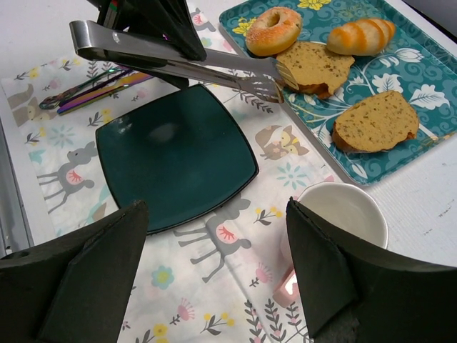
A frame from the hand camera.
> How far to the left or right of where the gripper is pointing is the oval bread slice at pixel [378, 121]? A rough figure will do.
right: 20 cm
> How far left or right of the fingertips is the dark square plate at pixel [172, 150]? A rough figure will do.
left: 7 cm
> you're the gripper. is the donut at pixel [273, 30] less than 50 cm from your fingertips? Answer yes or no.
yes
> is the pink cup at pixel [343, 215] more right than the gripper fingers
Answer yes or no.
yes
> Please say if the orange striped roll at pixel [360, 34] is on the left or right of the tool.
right
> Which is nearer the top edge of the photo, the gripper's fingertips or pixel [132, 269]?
the gripper's fingertips
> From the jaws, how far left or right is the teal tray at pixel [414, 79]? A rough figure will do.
right: 29 cm
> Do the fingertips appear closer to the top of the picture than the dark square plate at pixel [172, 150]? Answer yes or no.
no
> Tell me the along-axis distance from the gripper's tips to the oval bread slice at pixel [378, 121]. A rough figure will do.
21 cm
